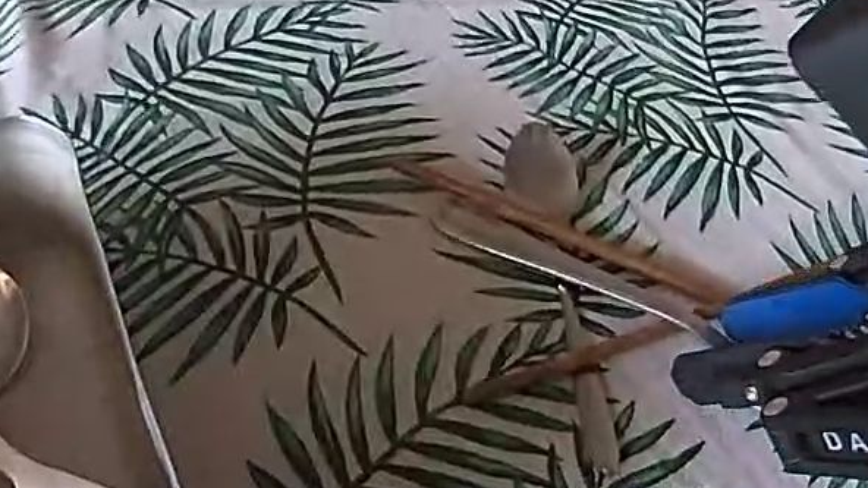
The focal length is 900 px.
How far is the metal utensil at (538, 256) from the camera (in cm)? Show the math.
True span ≈ 11.3 cm
Edges: (433, 212), (717, 331)
Apparent span = √((717 - 433)² + (331 - 212)²) = 308 px
Depth = focal length · true span / apparent span = 900 · 11.3 / 308 = 33.0 cm
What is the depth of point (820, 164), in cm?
36.6
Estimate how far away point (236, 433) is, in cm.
27.0
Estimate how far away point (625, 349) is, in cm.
29.4
